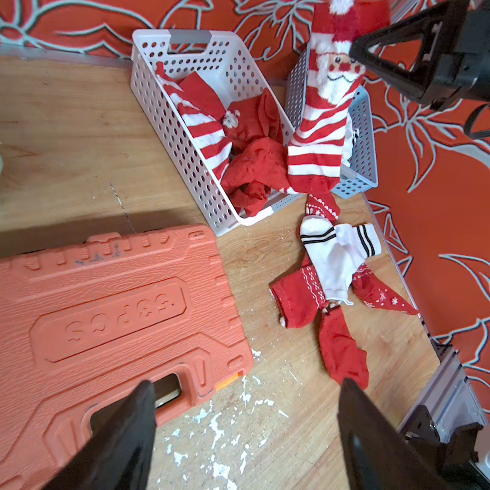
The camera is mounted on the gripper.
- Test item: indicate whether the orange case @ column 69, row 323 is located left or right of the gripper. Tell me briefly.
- Left, I think.
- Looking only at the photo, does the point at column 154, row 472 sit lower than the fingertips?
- Yes.
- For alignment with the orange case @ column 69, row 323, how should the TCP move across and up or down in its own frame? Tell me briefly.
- Shift 163 millimeters to the left and 94 millimeters down.
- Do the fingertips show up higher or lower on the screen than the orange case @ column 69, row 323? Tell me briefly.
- In the camera image, the fingertips appear lower than the orange case @ column 69, row 323.
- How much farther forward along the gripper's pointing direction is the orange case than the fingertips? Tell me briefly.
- It's 132 millimeters.
